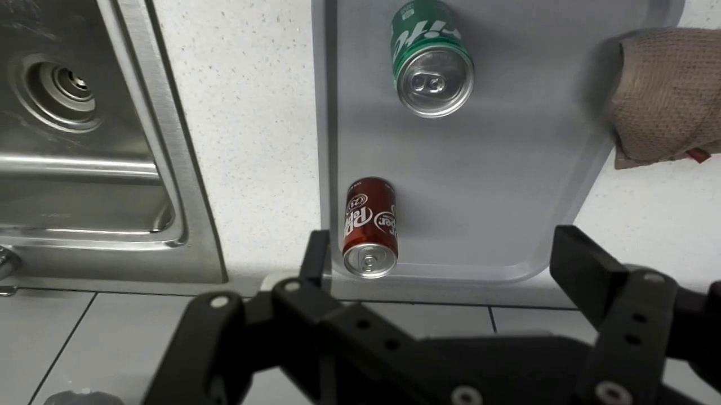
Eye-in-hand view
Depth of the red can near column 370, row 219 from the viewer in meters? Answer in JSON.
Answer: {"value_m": 0.418}
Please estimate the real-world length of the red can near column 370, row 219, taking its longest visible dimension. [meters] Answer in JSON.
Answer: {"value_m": 0.114}
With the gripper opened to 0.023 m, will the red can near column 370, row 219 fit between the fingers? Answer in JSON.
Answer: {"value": false}
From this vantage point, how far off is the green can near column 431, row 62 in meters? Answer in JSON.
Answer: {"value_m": 0.277}
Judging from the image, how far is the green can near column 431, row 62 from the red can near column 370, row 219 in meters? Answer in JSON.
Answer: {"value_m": 0.185}
